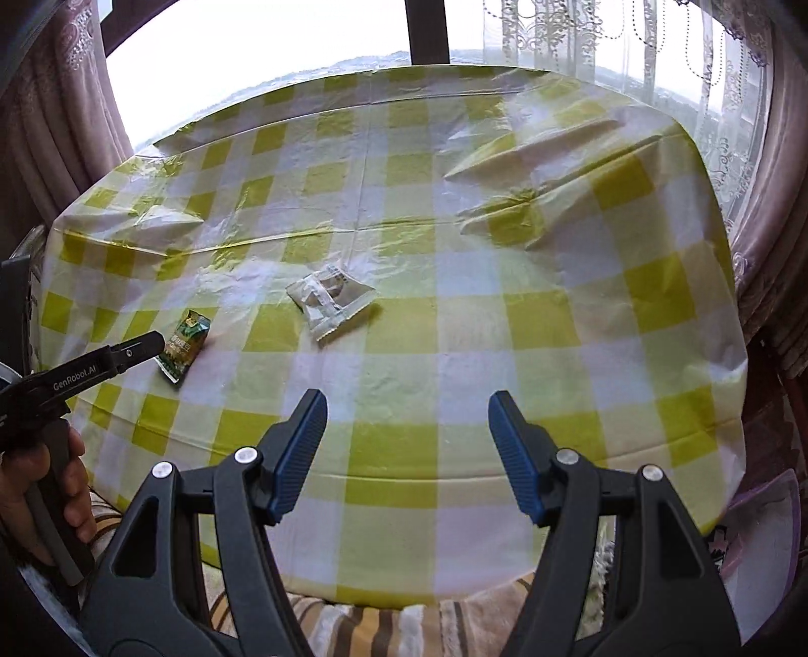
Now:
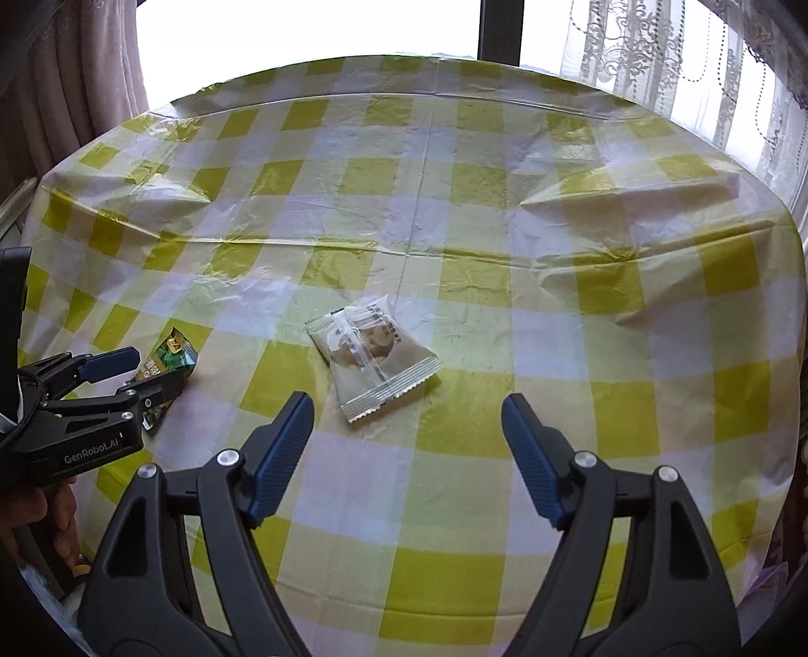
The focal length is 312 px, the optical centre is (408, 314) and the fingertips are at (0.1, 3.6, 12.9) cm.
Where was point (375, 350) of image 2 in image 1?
[332, 292]
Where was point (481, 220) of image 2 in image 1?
[411, 195]
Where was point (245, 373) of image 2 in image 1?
[245, 329]
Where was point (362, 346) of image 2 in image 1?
[324, 292]
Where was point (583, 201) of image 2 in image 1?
[491, 163]
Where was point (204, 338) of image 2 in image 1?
[214, 313]
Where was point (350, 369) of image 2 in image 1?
[316, 308]
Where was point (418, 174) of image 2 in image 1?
[361, 170]
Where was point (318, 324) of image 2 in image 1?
[294, 286]
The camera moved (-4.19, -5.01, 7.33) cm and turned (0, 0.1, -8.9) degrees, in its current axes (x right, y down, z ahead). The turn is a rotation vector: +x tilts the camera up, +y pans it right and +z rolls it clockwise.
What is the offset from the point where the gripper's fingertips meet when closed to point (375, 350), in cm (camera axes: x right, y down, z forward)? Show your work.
In image 1: (332, 292)
Lens distortion: small
With the camera's turn undone = (332, 292) rotated by (0, -0.1, 8.9) degrees = (336, 280)
Parallax in y = 280 - 350 = -70 px
Pixels from centre = 280 - 314 = -34 px
Depth = (focal length * move down - pixels from centre * move ahead) / parallax = (312 * (-5.01) - (-34) * 7.33) / (-70) = (-1563.12 - (-249.22)) / (-70) = -1313.9 / (-70) = 18.8 cm
Right of the camera = (x - centre x) * depth / focal length = (375 - 408) * 18.8 / 312 = -2.0 cm
Down from the camera = (y - centre y) * depth / focal length = (350 - 314) * 18.8 / 312 = 2.2 cm
From the fingertips = (right, down, depth) - fingertips = (-2.0, 2.2, 18.8) - (0.1, 3.6, 12.9) = (-2.1, -1.4, 5.9) cm
Would closing now pinch that exact spot? no
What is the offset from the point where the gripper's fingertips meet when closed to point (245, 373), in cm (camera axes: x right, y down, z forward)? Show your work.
In image 1: (245, 329)
Lens distortion: too large to triangulate
Depth by eye ≈ 18.8 cm
Right of the camera ≈ -11.1 cm
Down from the camera ≈ 4.0 cm
From the fingertips = (right, down, depth) - fingertips = (-11.1, 4.0, 18.8) - (0.1, 3.6, 12.9) = (-11.2, 0.4, 5.9) cm
Would closing now pinch that exact spot? no
